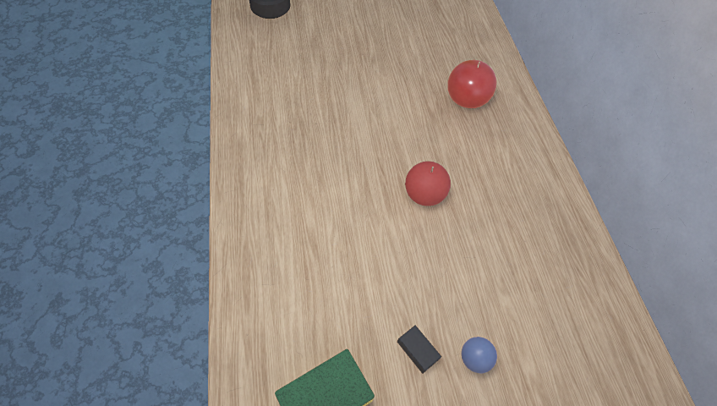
distance from camera to the block at (418, 348): 0.524 m
line length the ball at (478, 354) to the block at (418, 348): 0.067 m
distance from the sponge at (329, 385) to the surface at (483, 90): 0.477 m
less depth (the surface at (456, 100) vs the ball at (478, 354)): The ball at (478, 354)
Euclidean the surface at (456, 100)–the surface at (331, 363): 0.446 m
the sponge at (329, 385) depth: 0.488 m
the surface at (483, 90) distance from lens: 0.696 m
the surface at (678, 399) range from camera: 0.525 m
